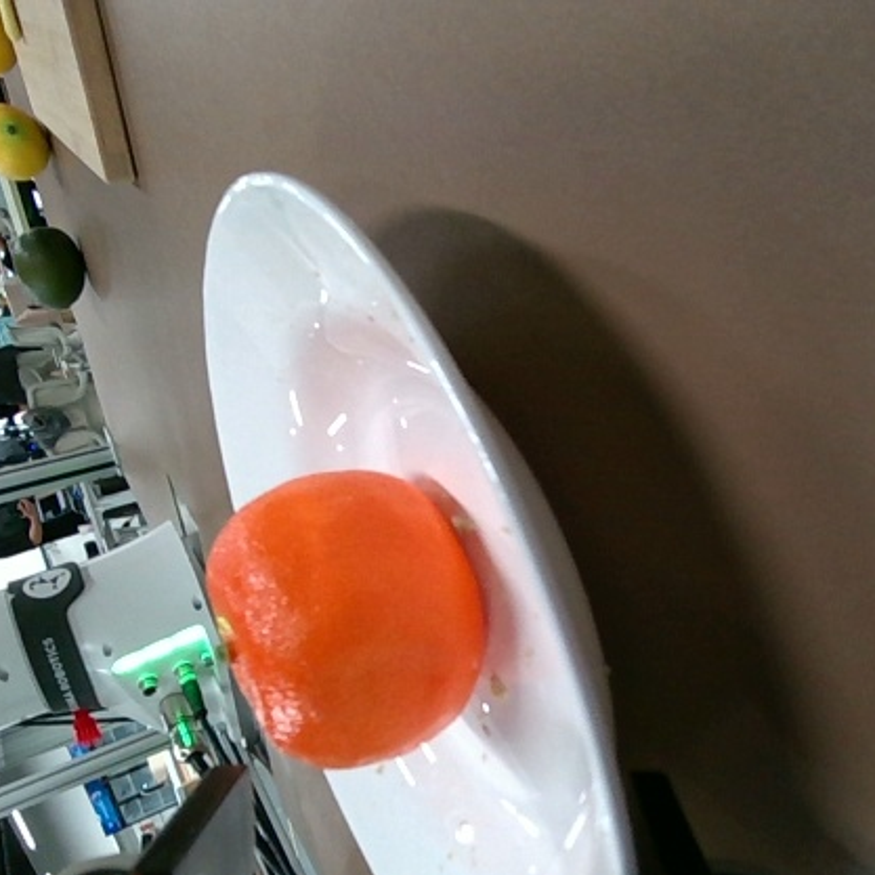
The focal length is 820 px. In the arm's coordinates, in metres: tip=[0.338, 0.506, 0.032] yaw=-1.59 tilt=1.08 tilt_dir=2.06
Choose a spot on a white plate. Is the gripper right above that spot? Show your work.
White plate: pixel (494, 838)
Going straight down, the gripper lands at: (566, 739)
Error right in the picture ≈ -0.020 m
Error up in the picture ≈ -0.052 m
Picture right, in the arm's axes = (cos(yaw), sin(yaw)) = (cos(-1.59), sin(-1.59)) = (-0.019, -1.000)
Picture up, in the arm's axes = (-sin(yaw), cos(yaw)) = (1.000, -0.019)
Move = error right × picture right + error up × picture up = -0.020 × (-0.019, -1.000) + (-0.052) × (1.000, -0.019) = (-0.052, 0.021) m
New position = tip + move = (0.338, 0.506) + (-0.052, 0.021) = (0.286, 0.527) m
Distance to move = √((-0.052)² + 0.021²) = 0.056 m
Lined up (within 0.02 m)? 0.056 ≥ 0.02, so no
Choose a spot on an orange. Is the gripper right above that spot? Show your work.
Orange: pixel (345, 592)
Going straight down, the gripper lands at: (566, 739)
Error right in the picture ≈ -0.035 m
Error up in the picture ≈ 0.032 m
Picture right, in the arm's axes = (cos(yaw), sin(yaw)) = (cos(-1.59), sin(-1.59)) = (-0.019, -1.000)
Picture up, in the arm's axes = (-sin(yaw), cos(yaw)) = (1.000, -0.019)
Move = error right × picture right + error up × picture up = -0.035 × (-0.019, -1.000) + 0.032 × (1.000, -0.019) = (0.033, 0.034) m
New position = tip + move = (0.338, 0.506) + (0.033, 0.034) = (0.371, 0.540) m
Distance to move = √(0.033² + 0.034²) = 0.047 m
Lined up (within 0.02 m)? 0.047 ≥ 0.02, so no
